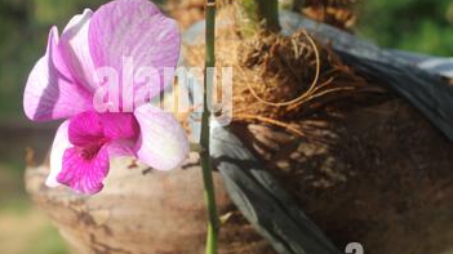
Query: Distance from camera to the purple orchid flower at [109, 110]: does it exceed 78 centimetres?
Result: nope
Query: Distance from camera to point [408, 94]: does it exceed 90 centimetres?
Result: nope
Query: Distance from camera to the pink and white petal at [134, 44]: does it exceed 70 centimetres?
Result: nope
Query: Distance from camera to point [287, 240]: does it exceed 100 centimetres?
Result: nope
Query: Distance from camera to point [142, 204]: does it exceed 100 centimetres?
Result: nope
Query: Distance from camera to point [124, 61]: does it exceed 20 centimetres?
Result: yep
